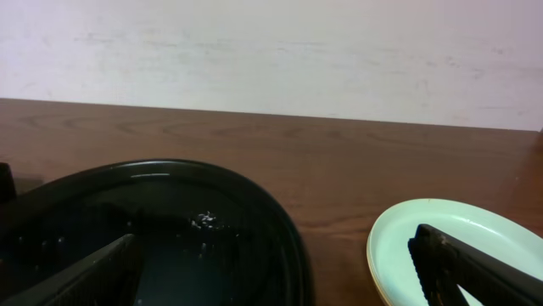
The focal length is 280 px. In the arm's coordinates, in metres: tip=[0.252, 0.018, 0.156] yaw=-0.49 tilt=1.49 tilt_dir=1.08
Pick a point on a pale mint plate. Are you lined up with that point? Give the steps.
Pale mint plate: pixel (490, 233)
Going straight down, the gripper lands: below the image
Offset right in the image ≈ 0.253 m
Offset up in the image ≈ 0.160 m
Image right, in the arm's axes = (cos(yaw), sin(yaw)) = (cos(-0.49), sin(-0.49)) = (0.882, -0.471)
Image up, in the arm's axes = (-sin(yaw), cos(yaw)) = (0.471, 0.882)
Move = offset right * image right + offset up * image up = 0.253 * (0.882, -0.471) + 0.160 * (0.471, 0.882) = (0.299, 0.022) m
Goal = tip + move = (0.252, 0.018) + (0.299, 0.022) = (0.551, 0.040) m
Distance to move = sqrt(0.299^2 + 0.022^2) = 0.300 m
Lined up (within 0.02 m)? 0.300 >= 0.02, so no
